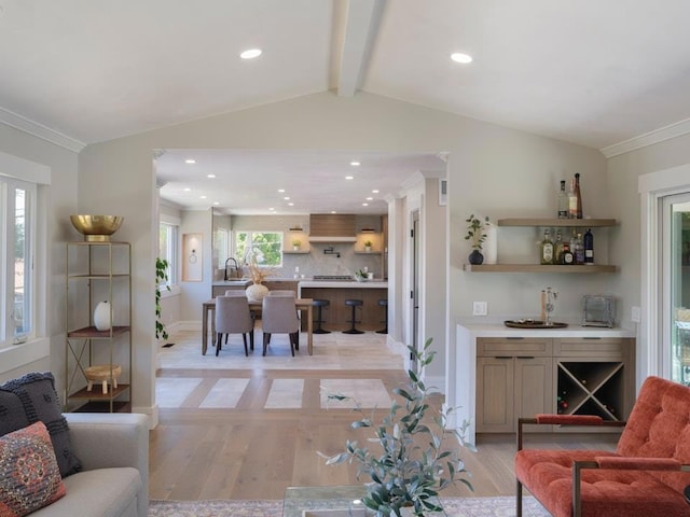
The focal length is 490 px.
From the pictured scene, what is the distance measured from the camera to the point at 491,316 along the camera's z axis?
4.15 meters

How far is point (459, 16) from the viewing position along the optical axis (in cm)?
253

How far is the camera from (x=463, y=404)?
13.1ft

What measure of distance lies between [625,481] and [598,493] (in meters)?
0.32

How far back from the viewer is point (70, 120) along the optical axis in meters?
3.48

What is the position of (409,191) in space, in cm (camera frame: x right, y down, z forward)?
(85, -89, 646)

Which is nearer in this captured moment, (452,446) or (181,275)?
(452,446)

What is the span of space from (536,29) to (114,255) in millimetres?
3546

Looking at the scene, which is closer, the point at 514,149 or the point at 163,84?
the point at 163,84

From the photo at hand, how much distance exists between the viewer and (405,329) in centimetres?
679

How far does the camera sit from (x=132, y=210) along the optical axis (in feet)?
13.5

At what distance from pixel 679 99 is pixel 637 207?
104 cm

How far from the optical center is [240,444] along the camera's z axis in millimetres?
3822

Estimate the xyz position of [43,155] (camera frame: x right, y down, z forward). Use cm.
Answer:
(-222, -76, 358)

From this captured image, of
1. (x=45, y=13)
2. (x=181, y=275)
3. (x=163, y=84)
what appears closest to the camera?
(x=45, y=13)

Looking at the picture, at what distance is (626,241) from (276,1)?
3.18 m

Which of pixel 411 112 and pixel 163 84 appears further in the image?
pixel 411 112

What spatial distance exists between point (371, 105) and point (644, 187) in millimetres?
2194

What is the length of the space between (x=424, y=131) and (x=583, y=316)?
2.06 m

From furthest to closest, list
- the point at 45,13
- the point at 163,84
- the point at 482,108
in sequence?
1. the point at 482,108
2. the point at 163,84
3. the point at 45,13

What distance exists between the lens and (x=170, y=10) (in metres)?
2.37

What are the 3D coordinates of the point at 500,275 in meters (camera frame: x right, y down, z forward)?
(1.33, 0.14, 4.16)

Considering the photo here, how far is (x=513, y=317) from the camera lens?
4.15 metres
